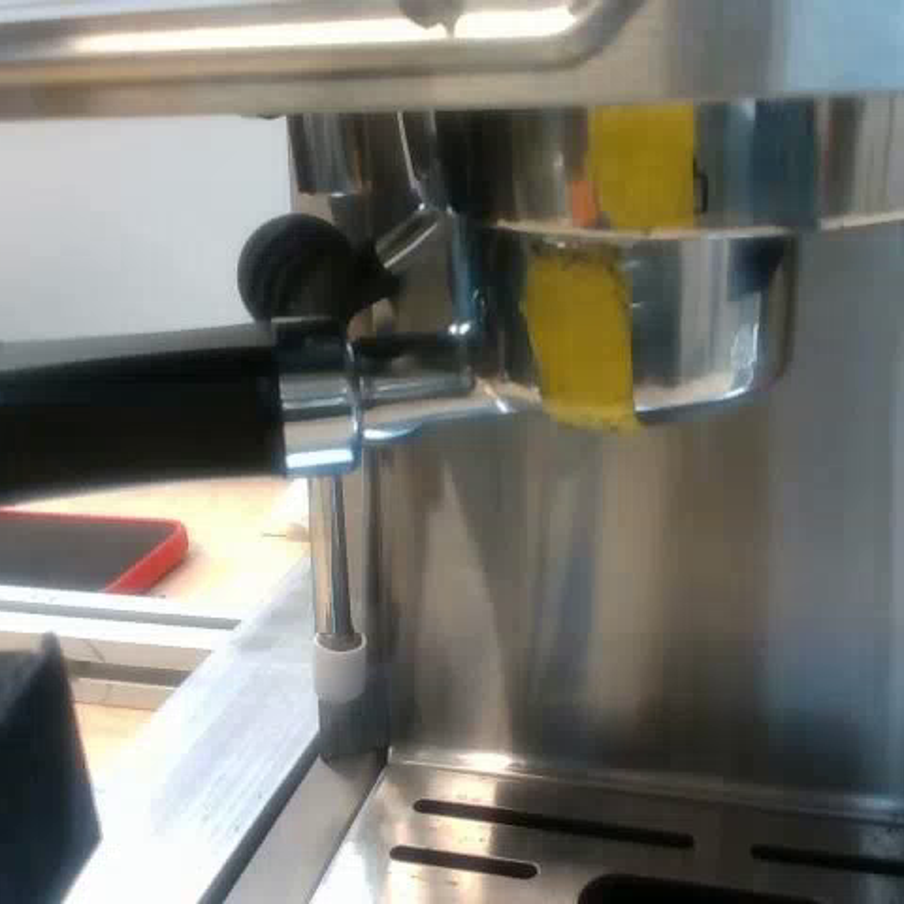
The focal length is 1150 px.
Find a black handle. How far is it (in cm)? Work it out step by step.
Pixel: (29, 419)
Edge pixels: (88, 341), (96, 484)
Span in pixels = √((96 - 88)² + (484 - 341)²) = 143 px
Real span ≈ 2.4 cm
Distance = focal length × real span / span in pixels = 1150 × 2.4 / 143 = 19.3 cm
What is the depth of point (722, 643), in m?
0.27
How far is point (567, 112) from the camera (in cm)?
13.6
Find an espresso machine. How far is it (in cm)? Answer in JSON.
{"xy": [677, 347], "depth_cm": 17.5}
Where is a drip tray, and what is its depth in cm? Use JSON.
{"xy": [434, 833], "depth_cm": 26.7}
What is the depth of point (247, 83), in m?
0.13
